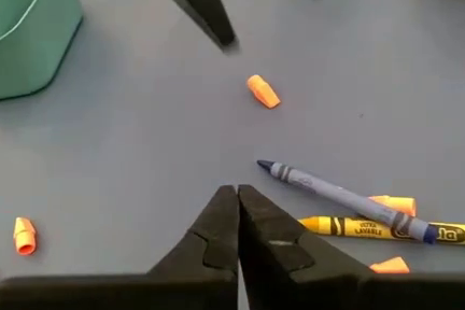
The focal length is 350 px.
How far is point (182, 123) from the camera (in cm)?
24.3
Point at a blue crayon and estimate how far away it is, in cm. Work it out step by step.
Location: (407, 224)
Edges: (257, 160), (436, 236)
Size in the image = sqrt((436 - 257)**2 + (236 - 160)**2) = 194 px
True size ~ 9.2 cm
Distance = focal length * true size / size in the image = 350 * 9.2 / 194 = 16.6 cm
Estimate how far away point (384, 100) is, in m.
0.209
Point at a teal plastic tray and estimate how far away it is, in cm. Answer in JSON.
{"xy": [2, 62], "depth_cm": 27.9}
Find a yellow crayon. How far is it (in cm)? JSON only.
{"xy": [456, 234], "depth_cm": 14.9}
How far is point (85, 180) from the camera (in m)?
0.235
